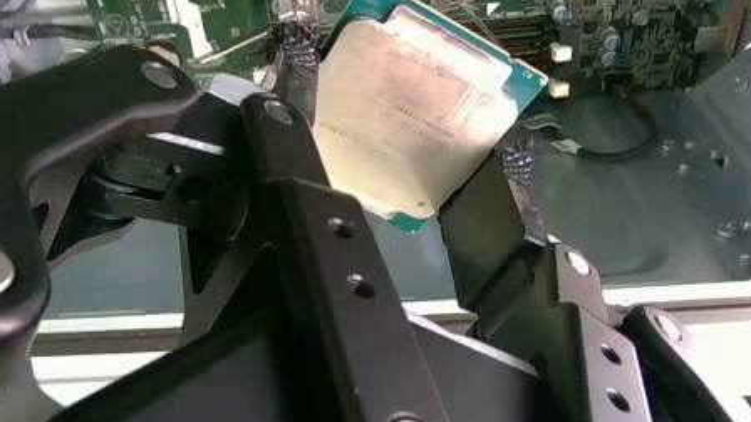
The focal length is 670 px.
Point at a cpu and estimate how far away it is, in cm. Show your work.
Position in the image: (424, 116)
Edge pixels: (321, 62), (485, 158)
Size in pixels = sqrt((485 - 321)^2 + (158 - 62)^2) = 190 px
Real size ≈ 4.1 cm
Distance = focal length * real size / size in pixels = 670 * 4.1 / 190 = 14.5 cm
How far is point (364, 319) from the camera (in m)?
0.074
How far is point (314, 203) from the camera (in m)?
0.089
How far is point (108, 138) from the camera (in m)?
0.090
